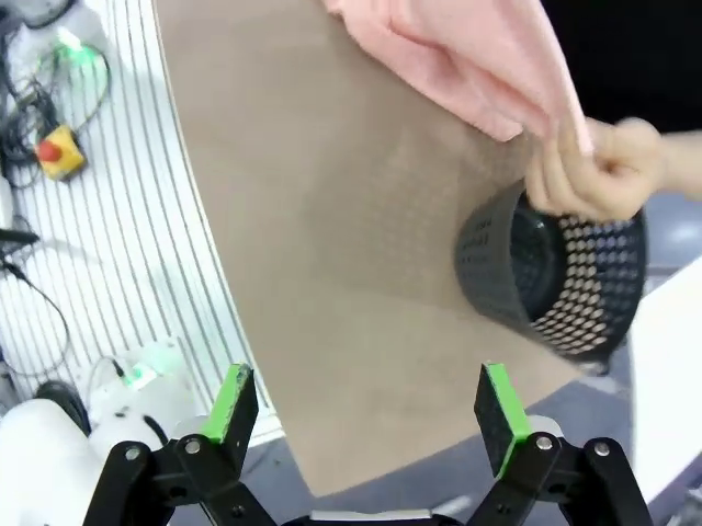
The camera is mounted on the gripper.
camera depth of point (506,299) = 41.3 centimeters.
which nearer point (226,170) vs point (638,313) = Point (226,170).
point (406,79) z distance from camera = 56.7 centimeters.
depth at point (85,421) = 58.9 centimeters.
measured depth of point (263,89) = 53.6 centimeters.
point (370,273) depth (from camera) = 56.6 centimeters.
